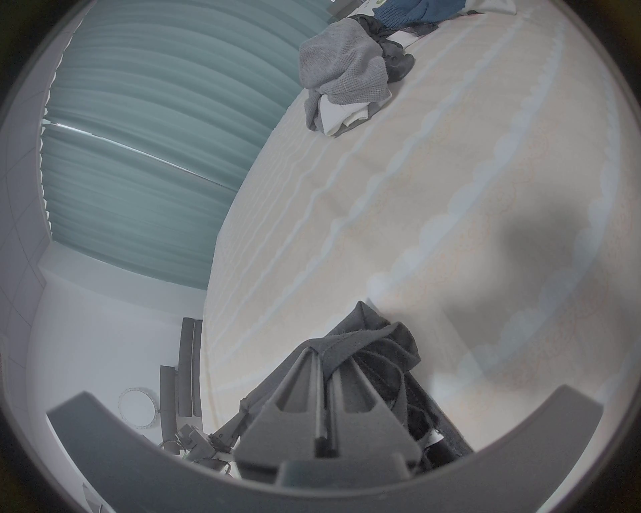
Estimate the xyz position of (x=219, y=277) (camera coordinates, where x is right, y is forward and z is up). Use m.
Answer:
(-0.446, 0.698, -0.089)

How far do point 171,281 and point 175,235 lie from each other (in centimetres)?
89.1

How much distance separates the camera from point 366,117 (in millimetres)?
187

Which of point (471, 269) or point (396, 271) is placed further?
point (396, 271)

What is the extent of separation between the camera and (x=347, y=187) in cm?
18.6

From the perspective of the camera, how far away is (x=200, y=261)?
1.868 m

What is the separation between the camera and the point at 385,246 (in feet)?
0.427

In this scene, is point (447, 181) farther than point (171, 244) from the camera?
No

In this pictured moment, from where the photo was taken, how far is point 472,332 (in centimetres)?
7.1

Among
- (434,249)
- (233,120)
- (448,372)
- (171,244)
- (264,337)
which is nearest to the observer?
(448,372)

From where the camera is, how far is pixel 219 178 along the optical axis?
49.40 inches

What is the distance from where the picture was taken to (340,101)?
0.182m

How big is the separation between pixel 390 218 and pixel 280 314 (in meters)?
0.179

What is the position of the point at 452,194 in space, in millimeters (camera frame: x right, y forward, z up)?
(90, 97, 43)

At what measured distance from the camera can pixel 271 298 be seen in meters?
0.257

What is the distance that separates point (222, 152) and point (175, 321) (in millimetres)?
2065

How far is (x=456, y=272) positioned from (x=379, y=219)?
7.5cm

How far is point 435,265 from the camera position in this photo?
0.322ft

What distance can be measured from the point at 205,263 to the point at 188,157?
1.295 meters

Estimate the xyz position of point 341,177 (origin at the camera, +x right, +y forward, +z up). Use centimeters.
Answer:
(2.6, 19.8, 9.6)

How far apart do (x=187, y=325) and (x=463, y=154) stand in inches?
103.91

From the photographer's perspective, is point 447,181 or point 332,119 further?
point 332,119

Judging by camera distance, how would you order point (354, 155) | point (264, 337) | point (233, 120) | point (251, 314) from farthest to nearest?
point (233, 120)
point (251, 314)
point (264, 337)
point (354, 155)
